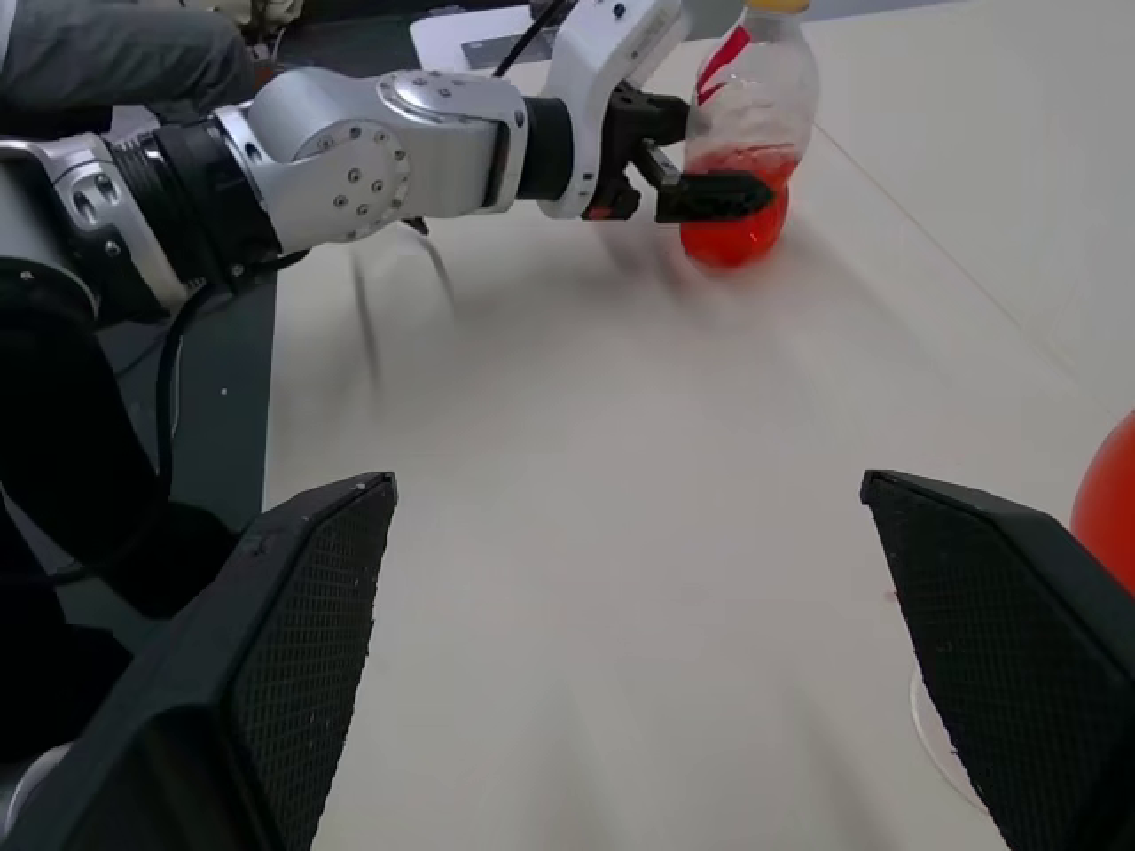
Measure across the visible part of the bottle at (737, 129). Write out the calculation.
Actual span ≈ 5.9 cm
Edges: (689, 120), (806, 143)
Apparent span = √((806 - 689)² + (143 - 120)²) = 119 px
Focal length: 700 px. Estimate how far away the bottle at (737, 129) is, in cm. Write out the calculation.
Depth = focal length · actual span / apparent span = 700 · 5.9 / 119 = 34.7 cm
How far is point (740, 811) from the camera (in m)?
0.213
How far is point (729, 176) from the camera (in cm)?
34.7
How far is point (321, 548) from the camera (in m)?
0.076
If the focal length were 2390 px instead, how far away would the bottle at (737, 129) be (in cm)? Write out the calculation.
Depth = focal length · actual span / apparent span = 2390 · 5.9 / 119 = 118.5 cm
